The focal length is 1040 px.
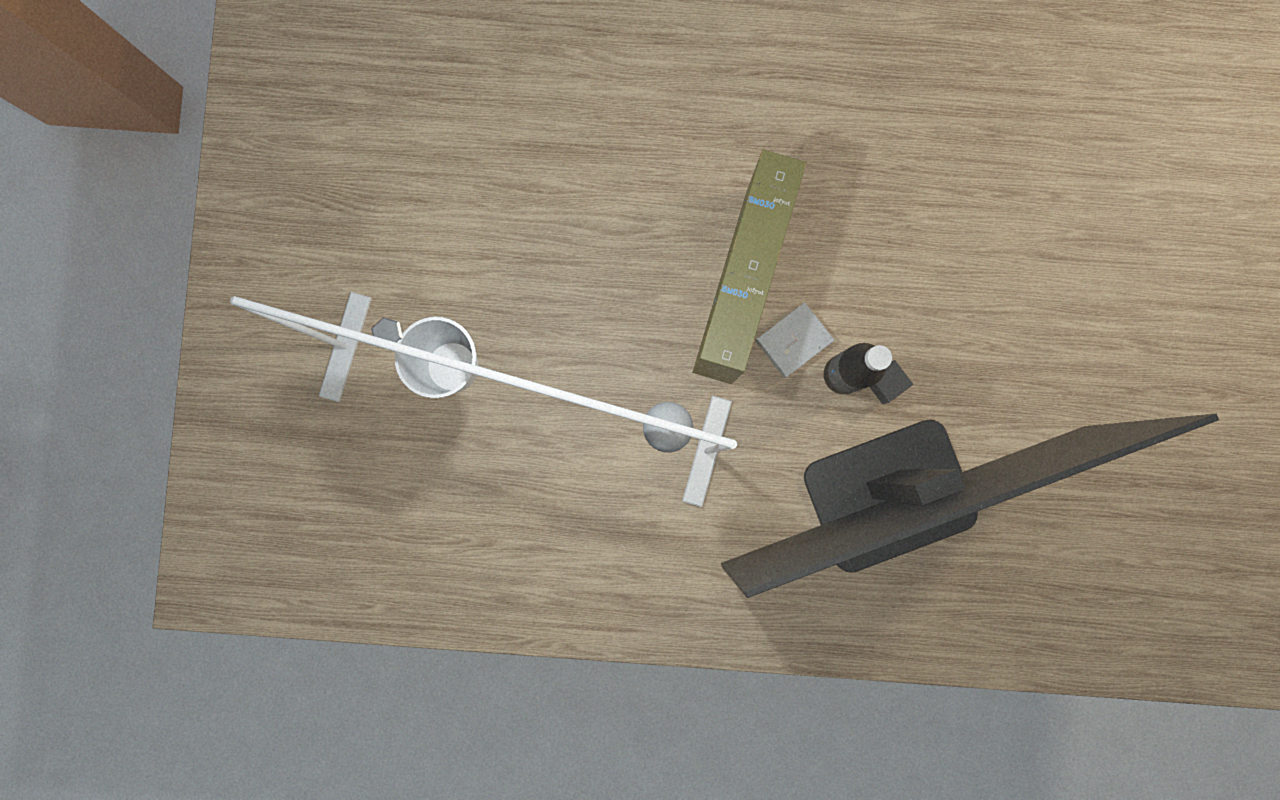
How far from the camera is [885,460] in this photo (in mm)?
1508

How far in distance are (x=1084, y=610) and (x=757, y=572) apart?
0.60m

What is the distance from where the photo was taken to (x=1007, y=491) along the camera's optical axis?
3.627 feet

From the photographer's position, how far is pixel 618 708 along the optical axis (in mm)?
2237

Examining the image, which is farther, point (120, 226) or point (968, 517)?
point (120, 226)

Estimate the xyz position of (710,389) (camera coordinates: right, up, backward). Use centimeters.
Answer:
(10.3, 1.5, -152.5)

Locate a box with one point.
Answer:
(794,340)

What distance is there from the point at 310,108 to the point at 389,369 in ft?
1.35

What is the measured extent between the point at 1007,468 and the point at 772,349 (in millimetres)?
373

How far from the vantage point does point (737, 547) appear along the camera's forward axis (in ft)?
4.95

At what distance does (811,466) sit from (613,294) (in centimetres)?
38.4

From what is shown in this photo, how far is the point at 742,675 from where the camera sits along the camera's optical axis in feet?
7.36

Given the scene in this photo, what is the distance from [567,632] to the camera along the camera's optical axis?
1.50 meters

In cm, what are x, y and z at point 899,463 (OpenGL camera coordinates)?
(37.6, -9.2, -150.7)

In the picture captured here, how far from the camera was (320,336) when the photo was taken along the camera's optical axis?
54.79 inches

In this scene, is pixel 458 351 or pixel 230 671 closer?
pixel 458 351

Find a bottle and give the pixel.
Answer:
[856,368]

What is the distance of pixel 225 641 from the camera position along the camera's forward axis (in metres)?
2.25

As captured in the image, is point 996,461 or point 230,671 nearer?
point 996,461
